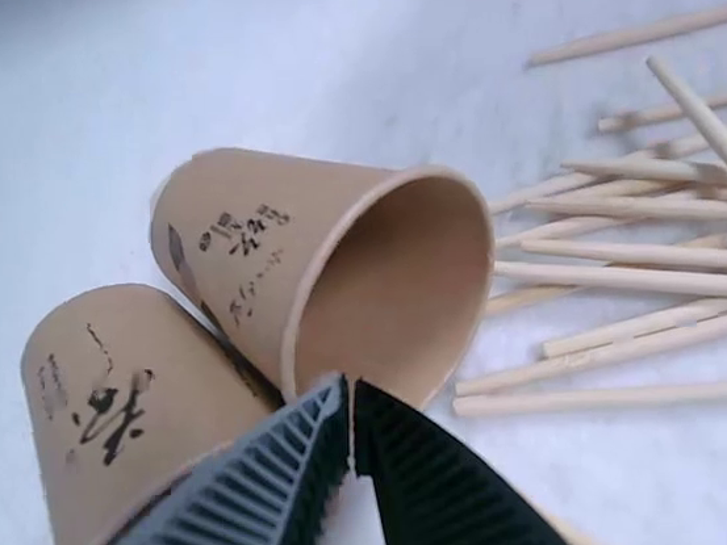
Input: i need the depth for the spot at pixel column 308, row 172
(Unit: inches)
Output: 5.8 in
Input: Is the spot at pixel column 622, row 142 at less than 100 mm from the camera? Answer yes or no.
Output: no
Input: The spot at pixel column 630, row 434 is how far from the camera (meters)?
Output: 0.161 m
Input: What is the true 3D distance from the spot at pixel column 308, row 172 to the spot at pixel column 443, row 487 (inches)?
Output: 3.3 in
